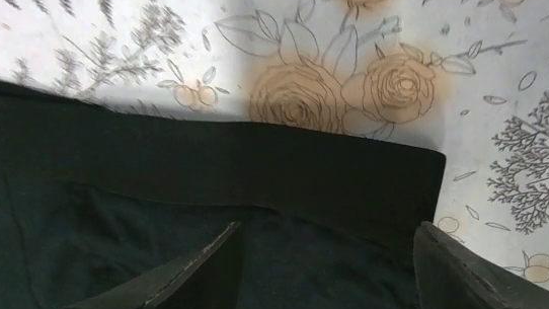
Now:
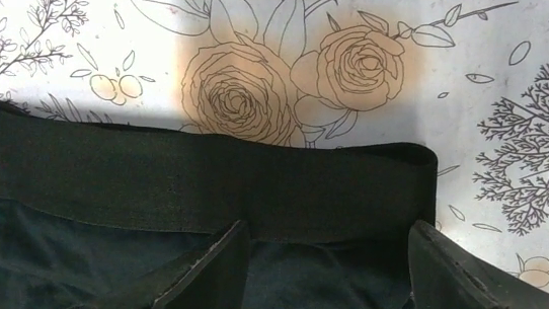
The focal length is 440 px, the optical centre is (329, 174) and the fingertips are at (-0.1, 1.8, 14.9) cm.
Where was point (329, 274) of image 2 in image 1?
[356, 257]
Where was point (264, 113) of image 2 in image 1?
[317, 122]
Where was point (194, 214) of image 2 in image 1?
[243, 190]
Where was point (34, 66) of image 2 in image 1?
[130, 76]
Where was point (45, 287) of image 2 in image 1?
[104, 268]
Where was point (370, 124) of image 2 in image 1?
[403, 133]
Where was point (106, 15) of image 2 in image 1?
[196, 38]
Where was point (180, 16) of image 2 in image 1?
[256, 41]
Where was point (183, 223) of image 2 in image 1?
[234, 198]
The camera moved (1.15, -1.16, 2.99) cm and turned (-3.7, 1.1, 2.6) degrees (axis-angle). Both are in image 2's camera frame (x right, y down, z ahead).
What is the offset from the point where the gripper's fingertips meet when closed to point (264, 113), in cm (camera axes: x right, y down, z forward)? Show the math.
In image 1: (317, 122)
Lens distortion: small
Corrected for the turn = (317, 122) rotated by (3.7, -1.1, -2.6) degrees = (305, 94)
Parallax in x = 305 − 264 = 41 px
Pixels from centre = 305 − 329 = -24 px
Depth = (focal length × move right − pixels from centre × move ahead) ÷ parallax = (440 × 1.15 − (-24) × 2.99) ÷ 41 = (506 − (-71.76)) ÷ 41 = 577.76 ÷ 41 = 14.1 cm
Right of the camera = (x − centre x) × depth ÷ focal length = (264 − 329) × 14.1 ÷ 440 = -2.1 cm
Down from the camera = (y − centre y) × depth ÷ focal length = (113 − 174) × 14.1 ÷ 440 = -2.0 cm
Offset = (right, down, depth) − fingertips = (-2.1, -2.0, 14.1) − (-0.1, 1.8, 14.9) = (-2.0, -3.8, -0.8) cm
Would closing now pinch that exact spot? no
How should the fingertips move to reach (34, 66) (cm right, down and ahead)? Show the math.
In image 1: (130, 76)
Lens distortion: small
Corrected for the turn = (130, 76) rotated by (3.7, -1.1, -2.6) degrees = (111, 54)
Parallax in x = 111 − 34 = 77 px
Pixels from centre = 111 − 329 = -218 px
Depth = (focal length × move right − pixels from centre × move ahead) ÷ parallax = (440 × 1.15 − (-218) × 2.99) ÷ 77 = (506 − (-651.82)) ÷ 77 = 1157.82 ÷ 77 = 15.0 cm
Right of the camera ≈ -10.2 cm
Down from the camera ≈ -3.8 cm
Offset = (right, down, depth) − fingertips = (-10.2, -3.8, 15.0) − (-0.1, 1.8, 14.9) = (-10.1, -5.6, 0.1) cm
Would closing now pinch that exact spot? no
